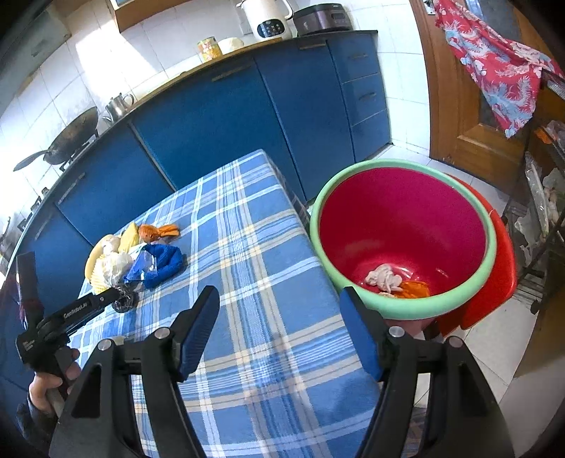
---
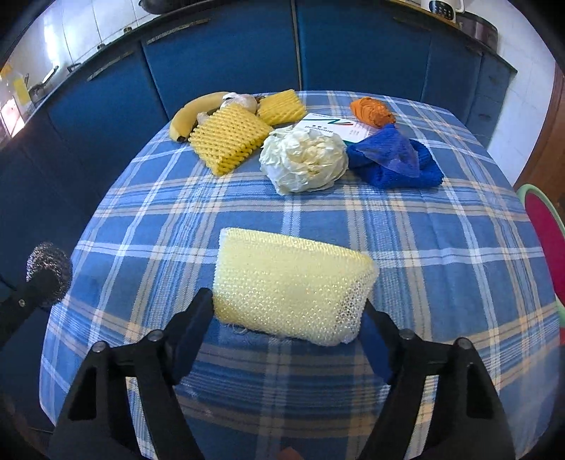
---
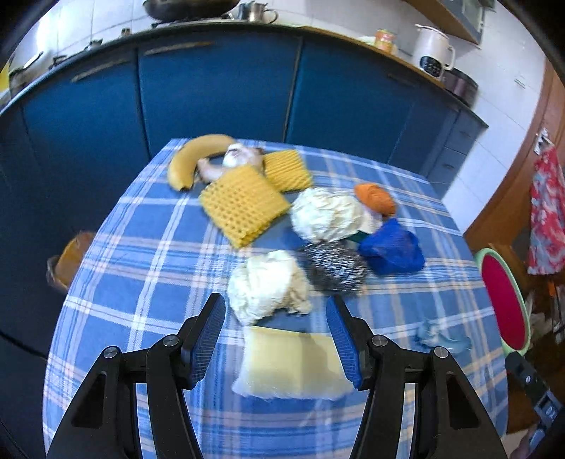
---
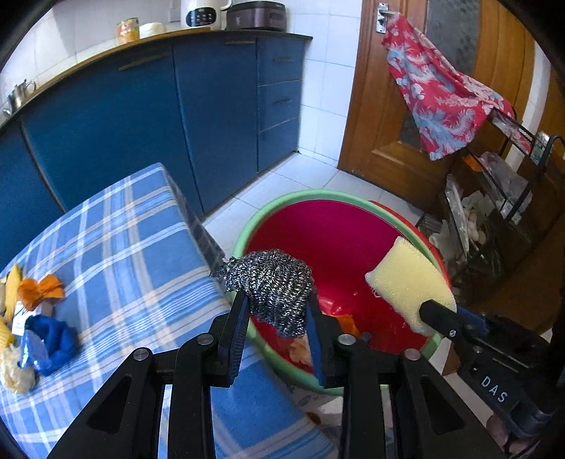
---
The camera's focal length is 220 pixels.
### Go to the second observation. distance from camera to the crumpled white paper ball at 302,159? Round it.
Depth: 6 inches.

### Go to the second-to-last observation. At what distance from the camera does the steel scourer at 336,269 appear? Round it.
It's about 7 inches away.

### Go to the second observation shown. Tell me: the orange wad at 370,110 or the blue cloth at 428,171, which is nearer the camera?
The blue cloth is nearer the lens.

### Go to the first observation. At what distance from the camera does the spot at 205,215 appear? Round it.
13 inches or so.

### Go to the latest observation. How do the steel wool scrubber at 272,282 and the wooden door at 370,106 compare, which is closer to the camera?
The steel wool scrubber, I think.

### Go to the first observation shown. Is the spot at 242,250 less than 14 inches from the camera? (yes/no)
Yes.

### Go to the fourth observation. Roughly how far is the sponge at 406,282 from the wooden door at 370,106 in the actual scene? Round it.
Looks like 42 inches.

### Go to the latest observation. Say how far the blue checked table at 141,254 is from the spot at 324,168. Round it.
Close to 48 inches.

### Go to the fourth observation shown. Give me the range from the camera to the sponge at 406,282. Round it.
It's about 6 inches away.

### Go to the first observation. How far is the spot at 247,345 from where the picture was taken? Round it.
It's about 7 inches away.

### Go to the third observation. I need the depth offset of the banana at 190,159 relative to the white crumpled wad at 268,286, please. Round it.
Around 5 inches, I think.

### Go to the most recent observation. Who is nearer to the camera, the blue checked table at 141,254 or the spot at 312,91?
The closer one is the blue checked table at 141,254.

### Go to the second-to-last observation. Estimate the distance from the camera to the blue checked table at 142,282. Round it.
Approximately 7 inches.

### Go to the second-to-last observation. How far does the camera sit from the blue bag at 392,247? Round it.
Its depth is about 8 inches.

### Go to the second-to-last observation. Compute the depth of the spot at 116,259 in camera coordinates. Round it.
I'd estimate 7 inches.

